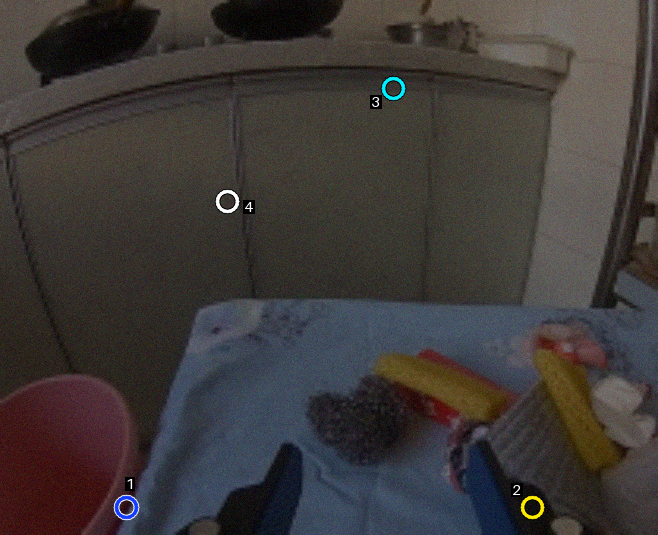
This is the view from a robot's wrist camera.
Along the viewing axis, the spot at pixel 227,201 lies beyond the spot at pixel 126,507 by 48.3 centimetres.
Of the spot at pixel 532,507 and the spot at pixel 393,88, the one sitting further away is the spot at pixel 393,88.
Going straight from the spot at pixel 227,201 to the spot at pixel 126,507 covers 54.9 centimetres.
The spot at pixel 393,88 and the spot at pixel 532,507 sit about 76.8 centimetres from each other.
